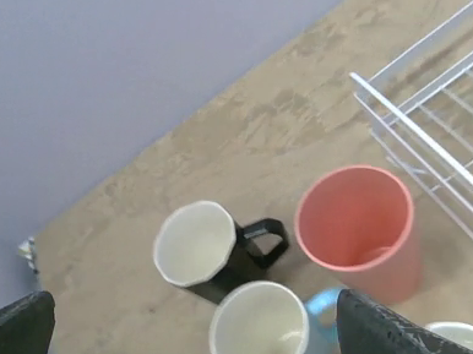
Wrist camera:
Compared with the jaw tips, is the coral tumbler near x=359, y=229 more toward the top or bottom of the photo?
top
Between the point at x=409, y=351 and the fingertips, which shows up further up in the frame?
the fingertips
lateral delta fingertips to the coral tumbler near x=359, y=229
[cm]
13.1 cm to the right
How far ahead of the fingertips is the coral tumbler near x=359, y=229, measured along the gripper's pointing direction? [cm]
around 19.1 cm
